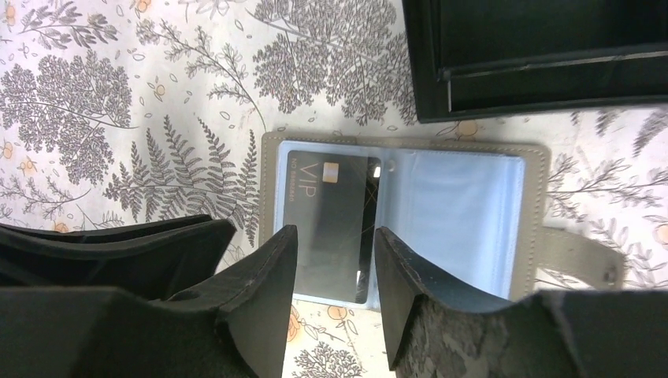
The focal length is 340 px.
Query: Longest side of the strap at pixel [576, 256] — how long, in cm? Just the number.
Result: 4.1
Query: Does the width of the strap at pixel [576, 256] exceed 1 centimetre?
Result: yes
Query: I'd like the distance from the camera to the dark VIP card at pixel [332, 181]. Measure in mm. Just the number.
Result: 193
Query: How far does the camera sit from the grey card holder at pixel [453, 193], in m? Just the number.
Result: 0.176
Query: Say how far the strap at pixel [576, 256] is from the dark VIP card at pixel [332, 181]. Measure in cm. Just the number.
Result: 13.2
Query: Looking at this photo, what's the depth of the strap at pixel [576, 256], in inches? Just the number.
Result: 6.8
